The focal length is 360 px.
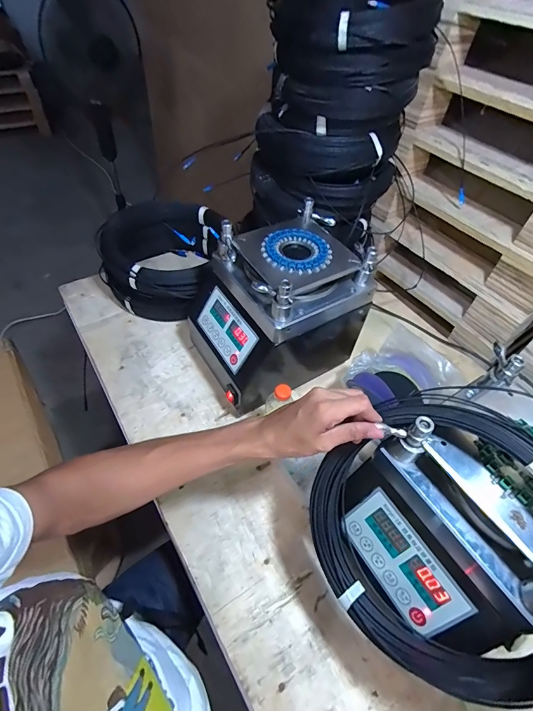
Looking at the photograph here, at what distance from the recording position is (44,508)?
36.9cm

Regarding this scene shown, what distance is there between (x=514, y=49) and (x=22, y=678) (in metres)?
1.254

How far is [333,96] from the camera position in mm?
685

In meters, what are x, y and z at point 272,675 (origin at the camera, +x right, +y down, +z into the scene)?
(0.008, 0.423, 0.474)

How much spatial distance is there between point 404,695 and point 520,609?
25.0 centimetres

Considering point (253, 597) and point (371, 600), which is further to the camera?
point (253, 597)

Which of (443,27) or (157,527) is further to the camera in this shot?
(157,527)

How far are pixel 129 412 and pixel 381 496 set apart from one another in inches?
19.46

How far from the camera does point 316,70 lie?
65.4 cm

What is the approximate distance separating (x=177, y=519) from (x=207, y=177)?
1163mm

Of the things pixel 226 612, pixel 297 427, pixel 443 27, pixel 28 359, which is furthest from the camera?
pixel 28 359

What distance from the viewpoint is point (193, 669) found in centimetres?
48.7

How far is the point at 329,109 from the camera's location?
0.708 metres

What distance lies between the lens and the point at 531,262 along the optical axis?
78.5 cm

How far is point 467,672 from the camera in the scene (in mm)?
359

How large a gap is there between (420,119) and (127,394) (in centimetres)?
92.6

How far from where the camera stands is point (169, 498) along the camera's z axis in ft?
1.987

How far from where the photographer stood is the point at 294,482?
24.76 inches

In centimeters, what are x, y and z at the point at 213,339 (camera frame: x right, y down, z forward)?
(-10.0, -2.9, 68.0)

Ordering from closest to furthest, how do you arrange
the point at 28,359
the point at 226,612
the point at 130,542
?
1. the point at 226,612
2. the point at 130,542
3. the point at 28,359

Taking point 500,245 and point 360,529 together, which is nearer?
point 360,529

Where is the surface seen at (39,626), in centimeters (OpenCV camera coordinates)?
(-15.6, 18.6, 24.7)

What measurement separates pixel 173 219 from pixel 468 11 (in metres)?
0.750
